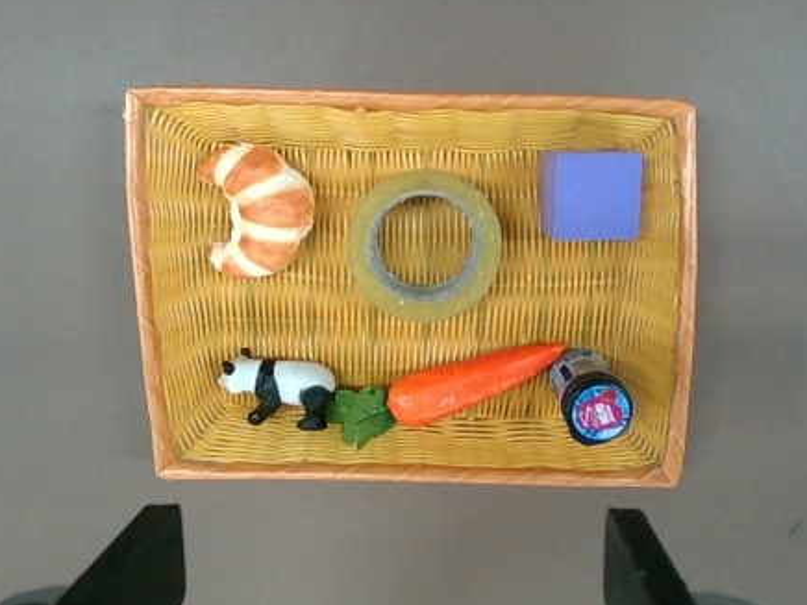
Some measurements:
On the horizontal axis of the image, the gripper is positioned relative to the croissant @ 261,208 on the right.
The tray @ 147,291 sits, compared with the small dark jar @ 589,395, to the left in the photo.
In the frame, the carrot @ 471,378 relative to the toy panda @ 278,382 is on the right.
